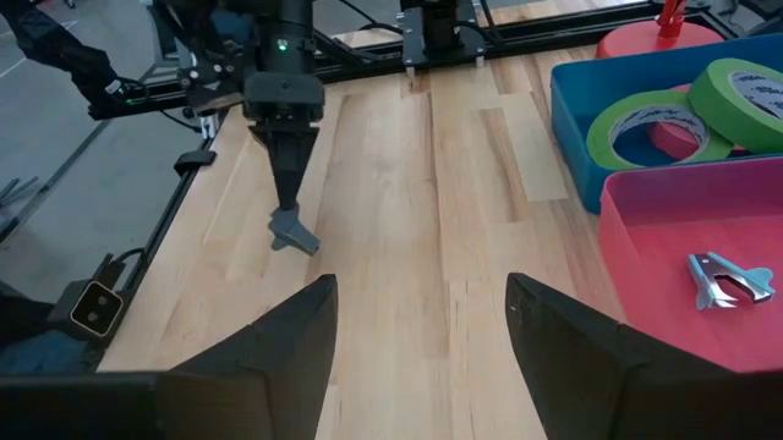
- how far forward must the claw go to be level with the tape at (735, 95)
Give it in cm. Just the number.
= 27.0
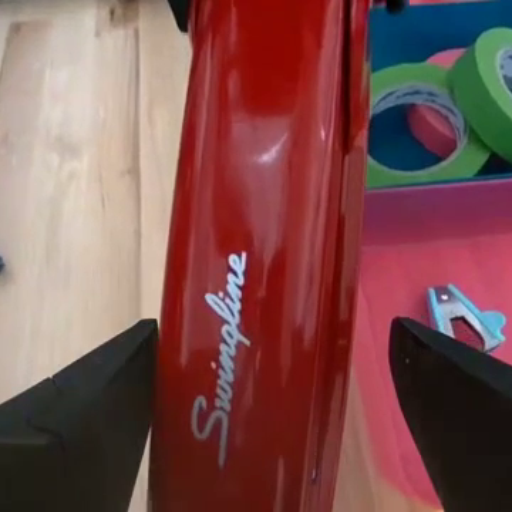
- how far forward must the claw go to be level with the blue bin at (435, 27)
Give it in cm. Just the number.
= 34.6
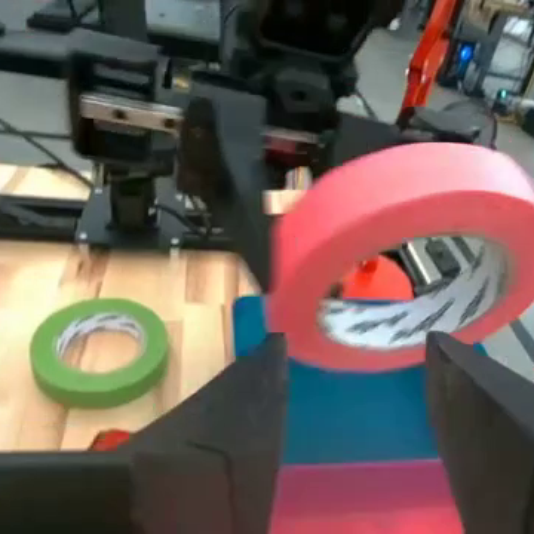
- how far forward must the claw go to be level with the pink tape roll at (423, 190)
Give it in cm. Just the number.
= 5.6
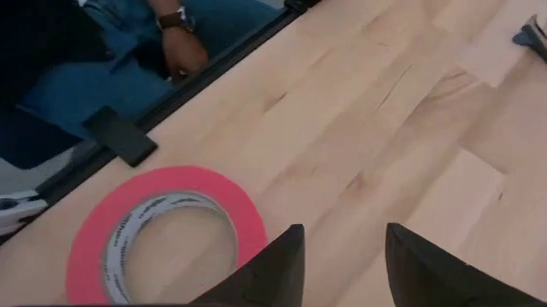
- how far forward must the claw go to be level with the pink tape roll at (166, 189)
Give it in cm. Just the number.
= 10.1
